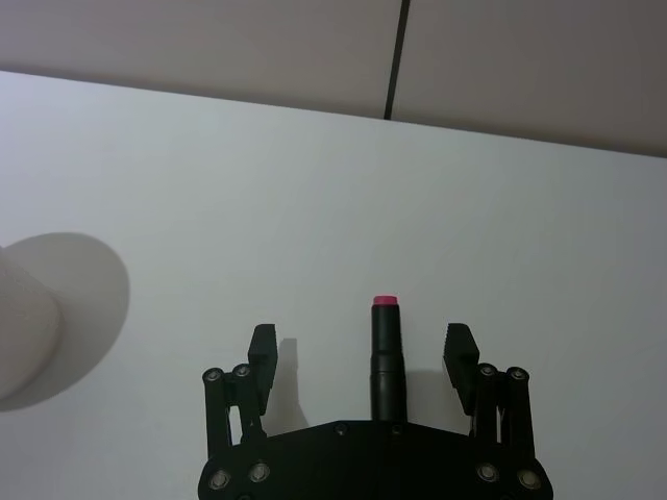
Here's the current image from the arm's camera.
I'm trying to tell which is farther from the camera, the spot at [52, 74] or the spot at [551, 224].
the spot at [52, 74]

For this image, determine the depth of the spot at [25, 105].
28.2 cm

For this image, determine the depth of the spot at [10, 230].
23.2 cm

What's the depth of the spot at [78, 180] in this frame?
25.0 cm

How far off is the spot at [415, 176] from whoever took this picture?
25.5 cm

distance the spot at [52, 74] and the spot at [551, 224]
36.1 cm

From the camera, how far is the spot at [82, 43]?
27.1 cm

